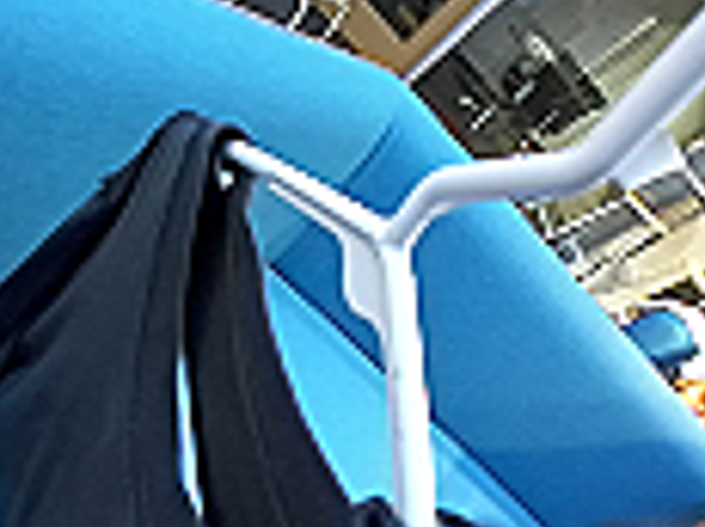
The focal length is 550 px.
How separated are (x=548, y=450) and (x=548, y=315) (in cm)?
27.1

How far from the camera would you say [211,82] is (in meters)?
0.496

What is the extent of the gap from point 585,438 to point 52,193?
921 millimetres

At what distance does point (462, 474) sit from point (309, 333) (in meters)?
0.376

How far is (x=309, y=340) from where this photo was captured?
0.861 metres

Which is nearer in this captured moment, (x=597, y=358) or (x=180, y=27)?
(x=180, y=27)

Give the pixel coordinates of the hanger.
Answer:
(401,297)

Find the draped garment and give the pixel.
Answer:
[131, 401]

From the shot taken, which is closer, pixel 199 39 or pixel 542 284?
pixel 199 39

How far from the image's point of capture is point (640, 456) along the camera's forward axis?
0.987 meters

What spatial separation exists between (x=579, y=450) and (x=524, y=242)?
1.318 ft

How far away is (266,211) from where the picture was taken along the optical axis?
75.4 centimetres

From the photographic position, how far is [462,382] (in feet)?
3.152

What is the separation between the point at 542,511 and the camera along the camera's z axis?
1057mm

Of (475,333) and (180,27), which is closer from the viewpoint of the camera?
(180,27)

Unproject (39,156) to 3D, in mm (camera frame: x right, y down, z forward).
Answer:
(-250, -87, 420)

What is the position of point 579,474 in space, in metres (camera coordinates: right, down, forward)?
(0.403, 0.380, 1.013)

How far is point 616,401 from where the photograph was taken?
3.112 feet

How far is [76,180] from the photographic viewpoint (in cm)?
46.0
